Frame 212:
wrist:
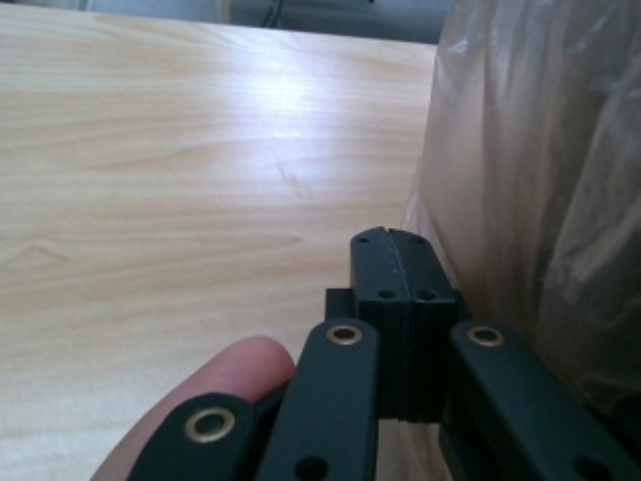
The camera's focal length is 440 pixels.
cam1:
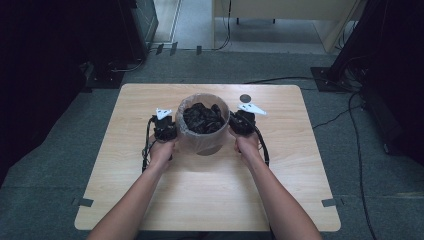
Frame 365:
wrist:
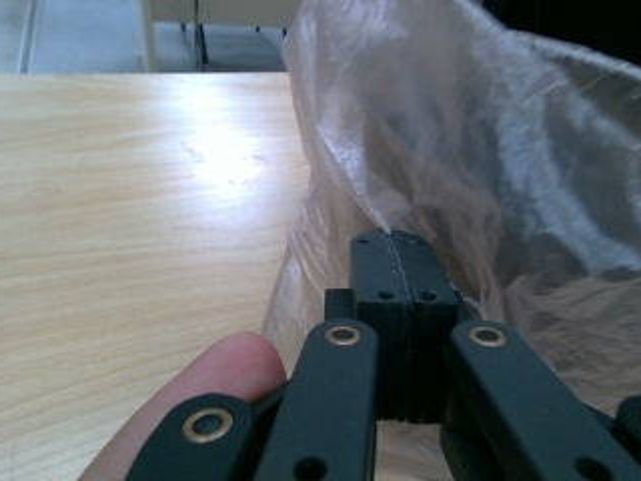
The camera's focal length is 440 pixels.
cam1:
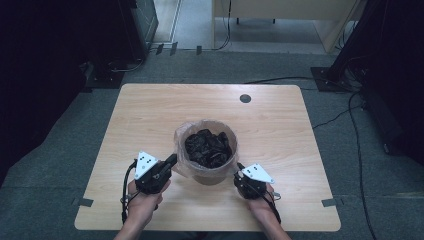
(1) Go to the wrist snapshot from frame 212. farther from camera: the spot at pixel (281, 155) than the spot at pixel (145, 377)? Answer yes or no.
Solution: Yes.
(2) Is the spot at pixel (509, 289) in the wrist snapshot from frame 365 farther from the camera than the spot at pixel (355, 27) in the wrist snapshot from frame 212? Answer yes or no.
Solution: No.
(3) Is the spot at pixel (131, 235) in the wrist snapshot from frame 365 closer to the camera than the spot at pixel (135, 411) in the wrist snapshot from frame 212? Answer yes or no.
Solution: No.
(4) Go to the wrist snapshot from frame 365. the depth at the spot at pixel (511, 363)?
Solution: ~0.063 metres.
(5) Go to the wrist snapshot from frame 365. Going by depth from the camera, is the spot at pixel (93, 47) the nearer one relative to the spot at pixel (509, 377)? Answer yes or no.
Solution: No.
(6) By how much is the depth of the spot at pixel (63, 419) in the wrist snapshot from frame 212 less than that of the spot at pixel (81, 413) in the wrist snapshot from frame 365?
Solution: 0.067 metres.
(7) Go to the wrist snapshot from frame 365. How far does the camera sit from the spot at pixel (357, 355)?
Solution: ~0.066 metres.
